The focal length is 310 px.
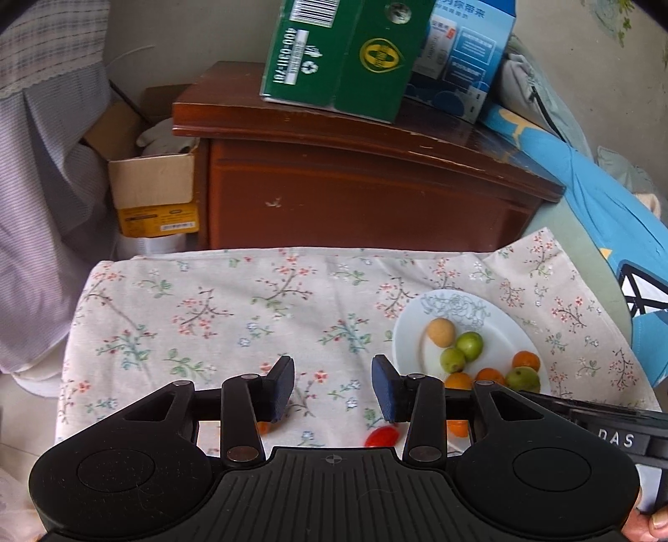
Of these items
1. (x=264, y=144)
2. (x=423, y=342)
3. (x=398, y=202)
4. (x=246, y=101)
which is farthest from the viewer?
(x=398, y=202)

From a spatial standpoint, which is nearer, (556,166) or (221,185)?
(221,185)

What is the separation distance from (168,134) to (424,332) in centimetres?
52.1

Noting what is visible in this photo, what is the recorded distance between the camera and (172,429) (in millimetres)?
64

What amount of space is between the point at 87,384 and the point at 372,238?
0.33 m

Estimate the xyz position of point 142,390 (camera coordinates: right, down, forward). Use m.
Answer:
(-0.154, 0.081, 0.204)

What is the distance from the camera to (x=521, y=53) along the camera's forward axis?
44.3 centimetres

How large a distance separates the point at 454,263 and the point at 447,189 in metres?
0.12

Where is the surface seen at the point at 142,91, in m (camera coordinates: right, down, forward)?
(-0.396, -0.405, 0.455)

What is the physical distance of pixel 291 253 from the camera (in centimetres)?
33.9

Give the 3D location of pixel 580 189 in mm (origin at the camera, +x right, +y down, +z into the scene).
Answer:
(350, -142, 327)

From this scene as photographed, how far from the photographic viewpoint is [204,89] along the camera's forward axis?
0.23 m

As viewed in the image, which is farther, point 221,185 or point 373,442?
point 221,185

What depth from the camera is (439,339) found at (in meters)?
0.29

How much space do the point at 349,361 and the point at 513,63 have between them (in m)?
0.52

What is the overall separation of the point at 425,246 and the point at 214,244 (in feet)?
0.86

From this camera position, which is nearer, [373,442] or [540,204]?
[373,442]

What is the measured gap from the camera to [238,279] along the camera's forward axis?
0.31 metres

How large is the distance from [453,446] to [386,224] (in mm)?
246

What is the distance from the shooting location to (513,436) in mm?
61

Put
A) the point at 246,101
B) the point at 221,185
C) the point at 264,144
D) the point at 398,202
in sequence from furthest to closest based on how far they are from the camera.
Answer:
the point at 398,202 > the point at 221,185 > the point at 264,144 > the point at 246,101

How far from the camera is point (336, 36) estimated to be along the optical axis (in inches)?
7.07

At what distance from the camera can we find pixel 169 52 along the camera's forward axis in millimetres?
421
